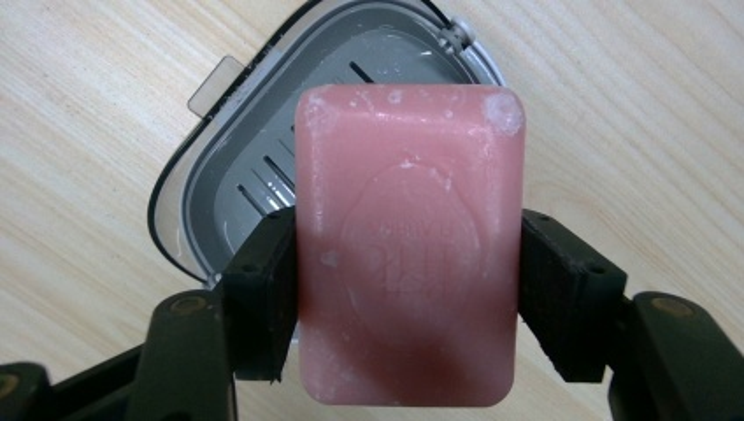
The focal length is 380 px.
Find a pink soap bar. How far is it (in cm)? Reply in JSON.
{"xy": [411, 148], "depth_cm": 7.9}
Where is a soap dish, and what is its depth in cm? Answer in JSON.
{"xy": [388, 41], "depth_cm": 14.3}
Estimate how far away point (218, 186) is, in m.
0.156
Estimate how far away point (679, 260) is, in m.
0.190
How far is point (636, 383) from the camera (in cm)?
6.3
